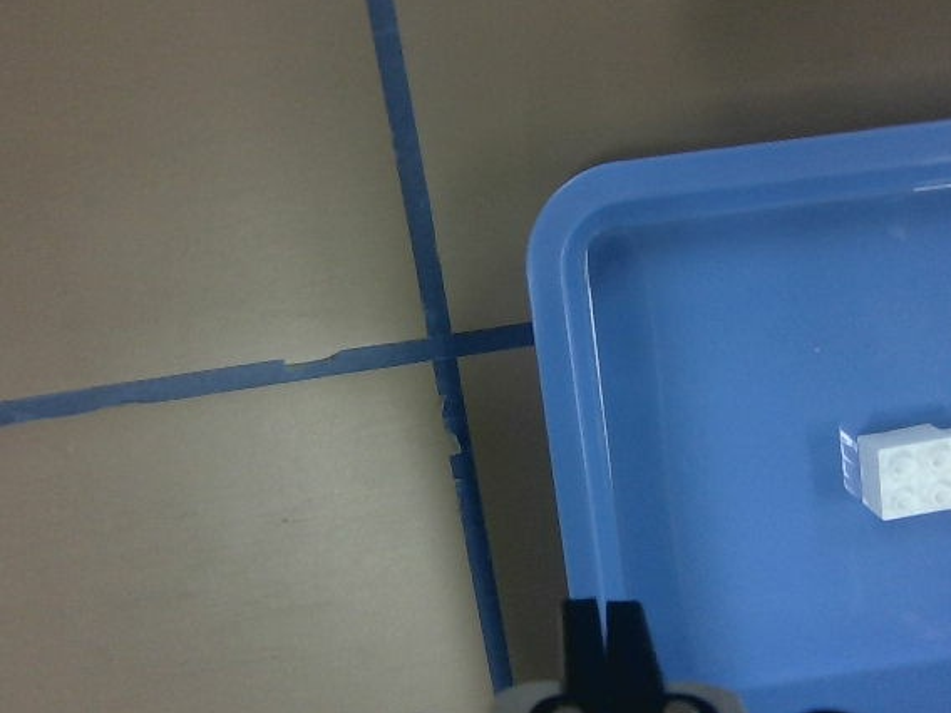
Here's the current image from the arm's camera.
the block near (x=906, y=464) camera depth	31.6 cm
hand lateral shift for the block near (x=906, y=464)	13.5 cm right
